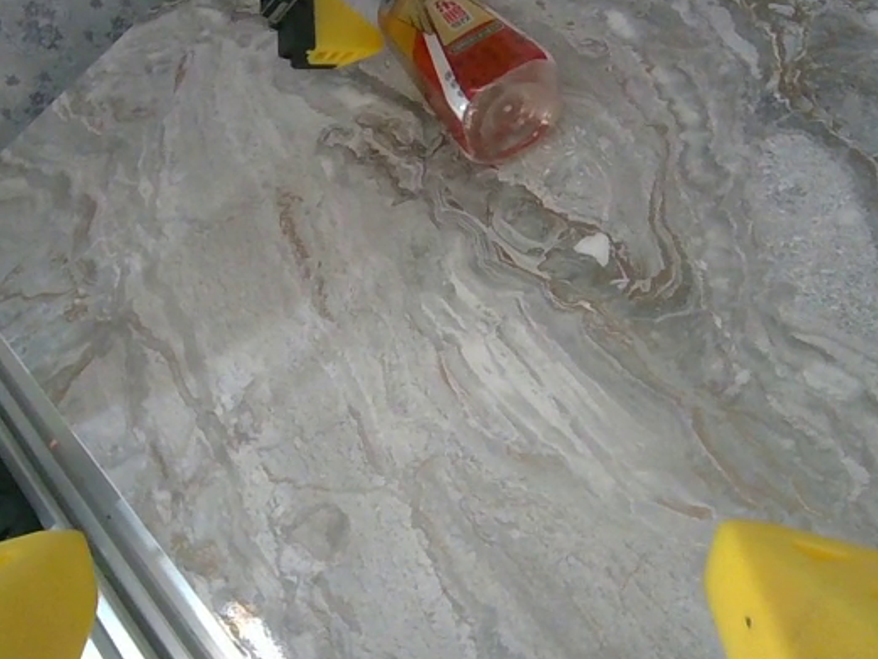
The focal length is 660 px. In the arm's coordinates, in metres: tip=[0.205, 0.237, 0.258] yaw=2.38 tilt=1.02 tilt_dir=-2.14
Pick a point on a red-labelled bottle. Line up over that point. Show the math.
Red-labelled bottle: at (486, 80)
Going straight down, the gripper lands at: (570, 655)
Gap right in the image ≈ 0.005 m (as if seen from straight overhead; perspective puts the point's pixel left of the landing spot)
Gap up in the image ≈ 0.284 m
Image right, in the arm's axes = (cos(yaw), sin(yaw)) = (cos(2.38), sin(2.38)) = (-0.724, 0.690)
Image up, in the arm's axes = (-sin(yaw), cos(yaw)) = (-0.690, -0.724)
Move = gap right * image right + gap up * image up = 0.005 * (-0.724, 0.690) + 0.284 * (-0.690, -0.724) = (-0.200, -0.202) m
Target = tip + move = (0.205, 0.237) + (-0.200, -0.202) = (0.005, 0.035) m
Length of the move = sqrt((-0.200)^2 + (-0.202)^2) = 0.284 m
Lined up before moving (within 0.02 m)? 0.284 >= 0.02, so no
